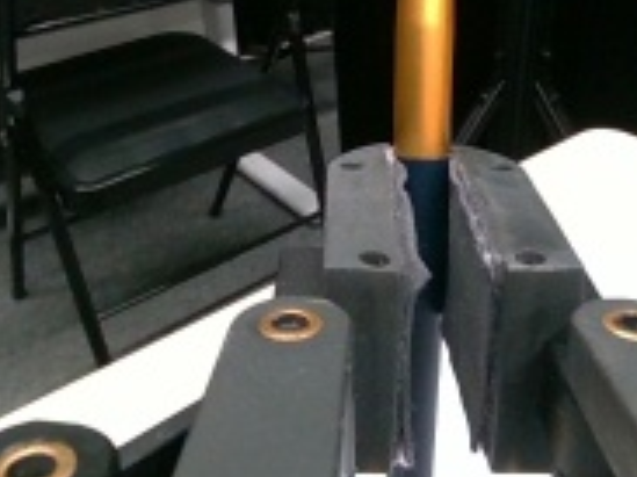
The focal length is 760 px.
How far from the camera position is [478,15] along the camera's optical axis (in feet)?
4.690

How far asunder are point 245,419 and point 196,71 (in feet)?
3.908

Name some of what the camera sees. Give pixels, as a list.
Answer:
- paintbrush (422, 57)

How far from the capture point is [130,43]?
129.5 cm

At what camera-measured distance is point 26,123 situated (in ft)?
3.234

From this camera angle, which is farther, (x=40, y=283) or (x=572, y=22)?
(x=40, y=283)

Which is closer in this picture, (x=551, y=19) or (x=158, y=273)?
(x=551, y=19)

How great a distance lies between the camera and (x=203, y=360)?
38.2cm

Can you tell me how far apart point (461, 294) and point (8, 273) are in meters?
1.567

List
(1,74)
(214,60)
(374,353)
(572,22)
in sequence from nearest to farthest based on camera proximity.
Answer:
(374,353) → (1,74) → (214,60) → (572,22)

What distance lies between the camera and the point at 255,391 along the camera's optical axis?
6.5 cm

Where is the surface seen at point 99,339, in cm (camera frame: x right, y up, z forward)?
(-32.3, -14.9, 114.7)

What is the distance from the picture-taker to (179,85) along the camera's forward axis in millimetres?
1164

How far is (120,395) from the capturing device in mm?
364

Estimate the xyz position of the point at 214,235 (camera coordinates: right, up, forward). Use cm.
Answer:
(-21.3, 0.9, 158.0)

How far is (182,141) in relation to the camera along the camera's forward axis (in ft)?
3.358

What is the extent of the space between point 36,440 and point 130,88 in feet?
3.739

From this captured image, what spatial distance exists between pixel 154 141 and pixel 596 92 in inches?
31.60
